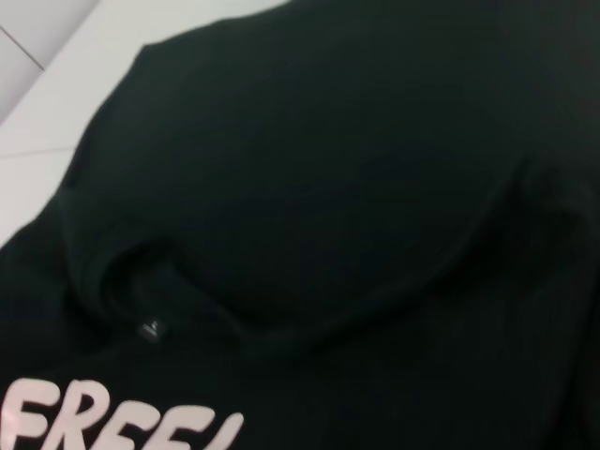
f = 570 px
the spot at (x=528, y=44) camera depth = 35.0 cm.
the spot at (x=90, y=334) camera depth = 38.1 cm.
the spot at (x=35, y=52) camera depth = 81.6 cm.
the spot at (x=427, y=286) camera depth = 27.8 cm.
the spot at (x=427, y=16) camera depth = 42.0 cm.
